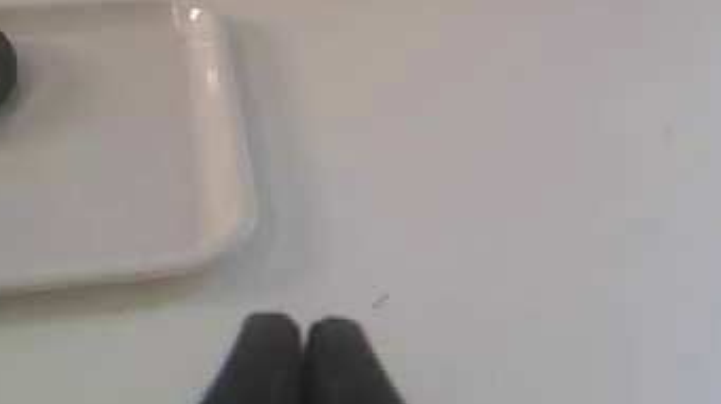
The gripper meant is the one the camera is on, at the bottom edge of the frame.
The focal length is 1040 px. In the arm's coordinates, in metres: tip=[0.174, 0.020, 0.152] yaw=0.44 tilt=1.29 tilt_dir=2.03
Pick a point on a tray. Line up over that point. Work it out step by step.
Tray: pixel (136, 214)
Going straight down, the gripper lands: below the image
Gap right in the image ≈ -0.066 m
Gap up in the image ≈ 0.218 m
Image right, in the arm's axes = (cos(yaw), sin(yaw)) = (cos(0.44), sin(0.44)) = (0.905, 0.426)
Image up, in the arm's axes = (-sin(yaw), cos(yaw)) = (-0.426, 0.905)
Move = gap right · image right + gap up · image up = -0.066 · (0.905, 0.426) + 0.218 · (-0.426, 0.905) = (-0.153, 0.169) m
New position = tip + move = (0.174, 0.020) + (-0.153, 0.169) = (0.021, 0.189) m
Length of the move = √((-0.153)² + 0.169²) = 0.228 m
Lined up to begin with (within 0.02 m)? 0.228 ≥ 0.02, so no
